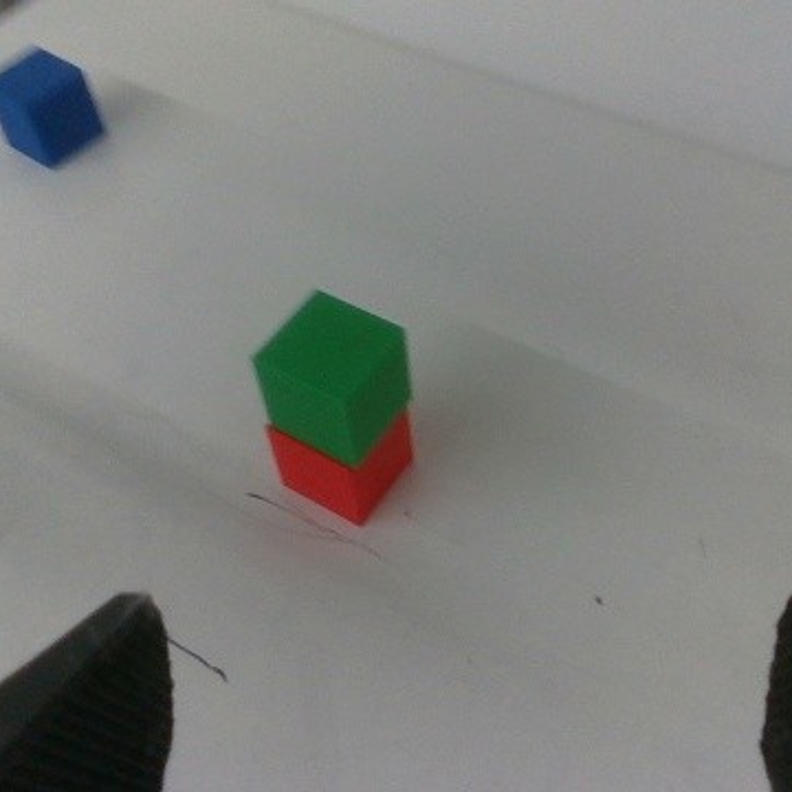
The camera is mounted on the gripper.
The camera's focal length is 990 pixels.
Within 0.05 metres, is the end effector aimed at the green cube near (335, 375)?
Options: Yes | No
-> No
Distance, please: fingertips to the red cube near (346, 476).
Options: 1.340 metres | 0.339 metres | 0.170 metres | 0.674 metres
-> 0.339 metres
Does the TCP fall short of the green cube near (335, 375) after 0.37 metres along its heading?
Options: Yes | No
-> No
